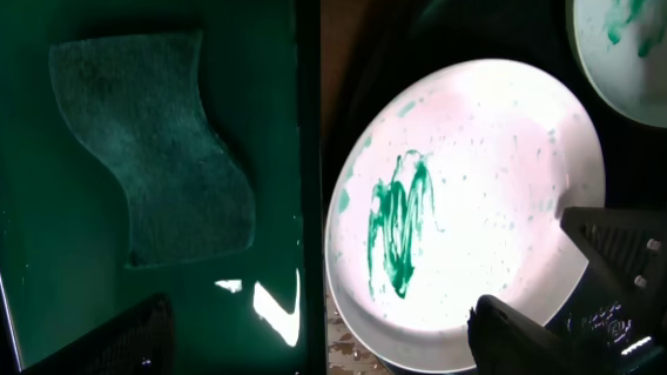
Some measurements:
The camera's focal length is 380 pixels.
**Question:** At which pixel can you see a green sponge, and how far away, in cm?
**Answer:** 152,144, 18.5 centimeters

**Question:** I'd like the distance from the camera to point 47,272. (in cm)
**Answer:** 21.4

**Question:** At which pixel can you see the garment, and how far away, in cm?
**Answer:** No garment visible.

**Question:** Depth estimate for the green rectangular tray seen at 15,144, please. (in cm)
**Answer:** 19.5

